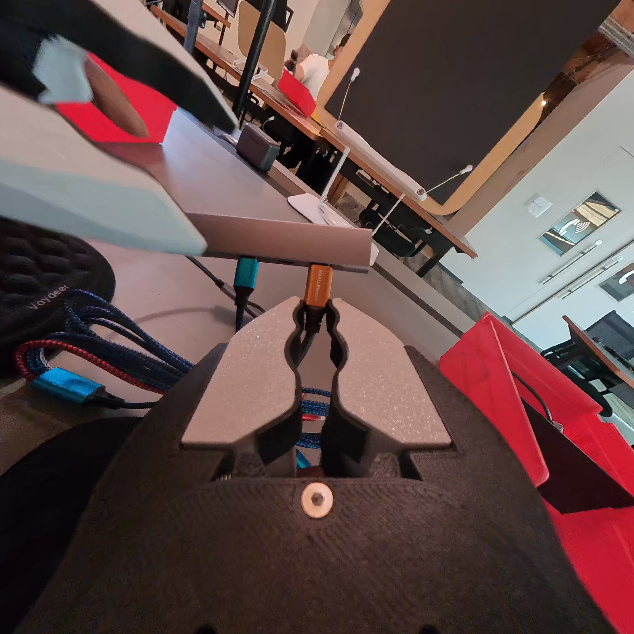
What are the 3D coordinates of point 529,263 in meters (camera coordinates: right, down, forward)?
(3.299, -0.837, 4.123)

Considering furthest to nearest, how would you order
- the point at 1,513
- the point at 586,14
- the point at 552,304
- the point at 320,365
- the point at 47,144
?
the point at 552,304
the point at 586,14
the point at 320,365
the point at 1,513
the point at 47,144

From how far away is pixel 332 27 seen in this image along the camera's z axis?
13.117 feet

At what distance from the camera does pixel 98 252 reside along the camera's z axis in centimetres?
21.8

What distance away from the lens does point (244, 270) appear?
128 mm

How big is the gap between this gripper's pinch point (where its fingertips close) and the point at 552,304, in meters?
5.556

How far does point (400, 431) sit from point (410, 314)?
1.545ft

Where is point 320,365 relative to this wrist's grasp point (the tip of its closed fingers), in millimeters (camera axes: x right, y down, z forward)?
(4, 58, 131)

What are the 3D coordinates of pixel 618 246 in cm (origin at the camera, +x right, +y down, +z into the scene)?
(418.3, -97.8, 368.8)

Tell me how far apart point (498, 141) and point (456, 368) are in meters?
0.398

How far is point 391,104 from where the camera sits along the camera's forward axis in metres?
0.468

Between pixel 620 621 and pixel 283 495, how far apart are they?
397 millimetres

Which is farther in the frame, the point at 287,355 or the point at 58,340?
the point at 58,340

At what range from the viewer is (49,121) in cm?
6.4

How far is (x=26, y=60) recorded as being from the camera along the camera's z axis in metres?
0.092

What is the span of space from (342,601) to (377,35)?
66.8 cm

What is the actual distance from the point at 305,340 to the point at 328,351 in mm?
170

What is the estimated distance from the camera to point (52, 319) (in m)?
0.153

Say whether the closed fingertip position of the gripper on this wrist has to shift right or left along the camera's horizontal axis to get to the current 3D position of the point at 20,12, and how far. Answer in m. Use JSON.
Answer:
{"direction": "left", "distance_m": 0.090}

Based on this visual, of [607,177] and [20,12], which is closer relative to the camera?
[20,12]

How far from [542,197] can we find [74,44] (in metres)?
5.137

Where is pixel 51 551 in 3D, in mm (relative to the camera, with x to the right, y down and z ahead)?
(-99, 87, 99)

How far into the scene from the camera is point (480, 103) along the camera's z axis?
17.49 inches

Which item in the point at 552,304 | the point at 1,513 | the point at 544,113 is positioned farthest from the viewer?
the point at 544,113

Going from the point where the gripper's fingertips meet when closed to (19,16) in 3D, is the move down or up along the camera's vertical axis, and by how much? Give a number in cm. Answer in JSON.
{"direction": "up", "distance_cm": 8.4}

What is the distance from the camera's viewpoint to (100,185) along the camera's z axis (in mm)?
68

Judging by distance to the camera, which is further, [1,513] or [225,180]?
[225,180]
